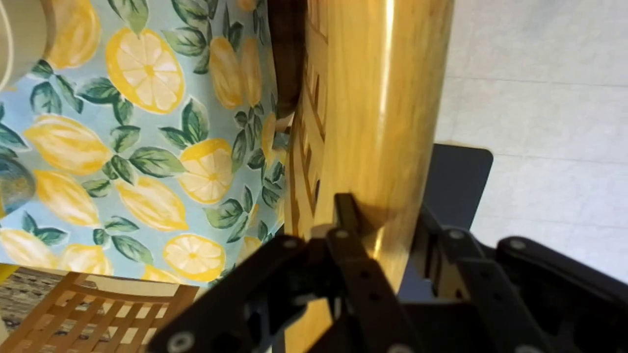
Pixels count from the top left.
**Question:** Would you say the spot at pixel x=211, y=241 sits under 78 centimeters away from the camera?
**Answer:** yes

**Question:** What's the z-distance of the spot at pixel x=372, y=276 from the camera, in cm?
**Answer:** about 9.6 centimeters

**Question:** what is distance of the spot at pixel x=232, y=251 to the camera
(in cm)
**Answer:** about 45.8 centimeters

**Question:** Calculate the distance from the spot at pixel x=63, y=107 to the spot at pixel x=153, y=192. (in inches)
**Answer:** about 4.9 inches

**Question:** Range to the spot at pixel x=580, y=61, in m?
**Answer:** about 0.989 meters

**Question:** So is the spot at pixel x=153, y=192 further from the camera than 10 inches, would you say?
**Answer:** yes

